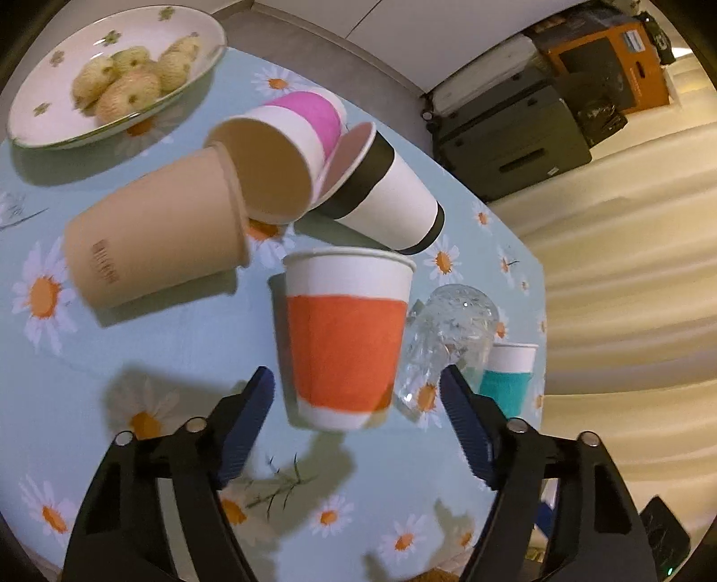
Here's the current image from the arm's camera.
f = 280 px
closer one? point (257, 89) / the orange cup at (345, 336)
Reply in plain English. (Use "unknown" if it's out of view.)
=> Of point (257, 89) and the orange cup at (345, 336), the one in front from the camera's view is the orange cup at (345, 336).
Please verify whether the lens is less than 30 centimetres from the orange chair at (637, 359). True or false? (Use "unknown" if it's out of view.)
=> unknown
